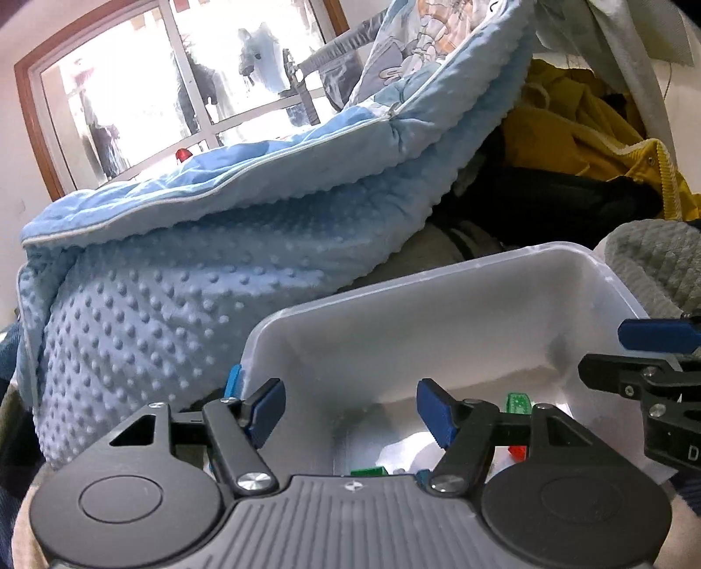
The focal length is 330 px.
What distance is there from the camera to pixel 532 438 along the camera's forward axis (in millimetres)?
72

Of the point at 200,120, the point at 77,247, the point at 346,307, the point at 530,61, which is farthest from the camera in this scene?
the point at 200,120

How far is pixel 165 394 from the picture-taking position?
0.26 m

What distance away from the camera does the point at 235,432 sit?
8.2 cm

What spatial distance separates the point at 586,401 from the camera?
22.4cm

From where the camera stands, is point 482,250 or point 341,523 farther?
point 482,250

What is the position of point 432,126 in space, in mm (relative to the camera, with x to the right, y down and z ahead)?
(79, -178, 273)

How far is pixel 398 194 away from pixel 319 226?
0.298 ft

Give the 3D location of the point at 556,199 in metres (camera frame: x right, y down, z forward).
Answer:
(0.232, -0.126, 0.301)

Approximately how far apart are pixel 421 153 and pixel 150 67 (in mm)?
2502

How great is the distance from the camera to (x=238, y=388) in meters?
0.21

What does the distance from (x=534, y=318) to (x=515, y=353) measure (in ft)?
0.15

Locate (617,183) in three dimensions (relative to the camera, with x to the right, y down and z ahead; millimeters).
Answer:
(306, -146, 260)

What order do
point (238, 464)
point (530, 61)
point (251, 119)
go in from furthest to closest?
1. point (251, 119)
2. point (530, 61)
3. point (238, 464)

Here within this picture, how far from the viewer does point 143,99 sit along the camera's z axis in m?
1.68

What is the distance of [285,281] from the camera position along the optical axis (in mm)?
281

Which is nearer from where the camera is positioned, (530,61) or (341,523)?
(341,523)

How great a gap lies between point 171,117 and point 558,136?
255.3cm

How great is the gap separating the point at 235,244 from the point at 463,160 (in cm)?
26.1

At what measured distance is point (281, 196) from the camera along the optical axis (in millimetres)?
293

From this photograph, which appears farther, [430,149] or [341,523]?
[430,149]

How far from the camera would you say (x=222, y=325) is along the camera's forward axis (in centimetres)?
27.0

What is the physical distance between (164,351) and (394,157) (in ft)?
0.93
